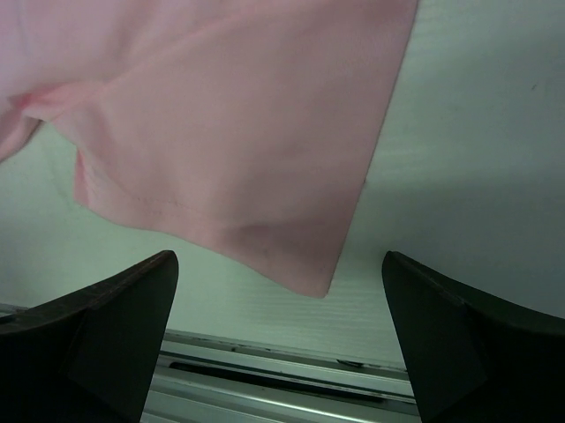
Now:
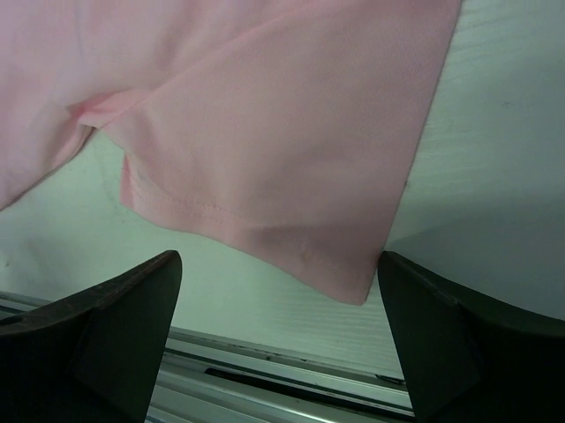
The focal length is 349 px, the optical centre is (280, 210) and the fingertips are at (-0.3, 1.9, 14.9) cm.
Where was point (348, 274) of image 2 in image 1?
[310, 268]
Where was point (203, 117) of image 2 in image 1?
[162, 113]
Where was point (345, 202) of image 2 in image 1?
[308, 200]
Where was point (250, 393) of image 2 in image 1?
[216, 384]
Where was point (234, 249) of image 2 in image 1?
[197, 246]
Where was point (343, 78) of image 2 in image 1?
[306, 79]
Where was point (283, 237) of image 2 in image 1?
[247, 234]
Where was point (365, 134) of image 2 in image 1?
[327, 135]
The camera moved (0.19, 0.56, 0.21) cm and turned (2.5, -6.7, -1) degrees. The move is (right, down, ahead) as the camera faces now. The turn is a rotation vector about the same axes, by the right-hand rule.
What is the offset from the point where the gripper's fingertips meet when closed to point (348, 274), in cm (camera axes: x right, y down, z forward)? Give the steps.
Same point in image 1: (310, 268)
Lens distortion: small
Corrected for the turn = (310, 268) rotated by (-2.5, 6.7, 1) degrees = (351, 286)
Disparity in y = 286 − 274 = 12 px
Pixels from centre = 286 − 210 = 76 px
Depth = (focal length × move down − pixels from centre × move ahead) / disparity = (349 × 0.56 − 76 × 0.21) / 12 = (195.44 − 15.96) / 12 = 179.48 / 12 = 15.0 cm
Right of the camera = (x − centre x) × depth / focal length = (348 − 280) × 15.0 / 349 = 2.9 cm
Down from the camera = (y − centre y) × depth / focal length = (274 − 210) × 15.0 / 349 = 2.8 cm
Offset = (right, down, depth) − fingertips = (2.9, 2.8, 15.0) − (-0.3, 1.9, 14.9) = (3.2, 0.9, 0.1) cm
Between the fingers? maybe
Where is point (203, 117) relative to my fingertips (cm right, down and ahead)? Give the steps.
Same point in image 1: (162, 113)
Lens distortion: small
Corrected for the turn = (162, 113) rotated by (-2.5, 6.7, 1) degrees = (208, 130)
Disparity in y = 130 − 117 = 13 px
Pixels from centre = 130 − 210 = -80 px
Depth = (focal length × move down − pixels from centre × move ahead) / disparity = (349 × 0.56 − (-80) × 0.21) / 13 = (195.44 − (-16.8)) / 13 = 212.24 / 13 = 16.3 cm
Right of the camera = (x − centre x) × depth / focal length = (203 − 280) × 16.3 / 349 = -3.6 cm
Down from the camera = (y − centre y) × depth / focal length = (117 − 210) × 16.3 / 349 = -4.3 cm
Offset = (right, down, depth) − fingertips = (-3.6, -4.3, 16.3) − (-0.3, 1.9, 14.9) = (-3.3, -6.2, 1.4) cm
Between the fingers? no
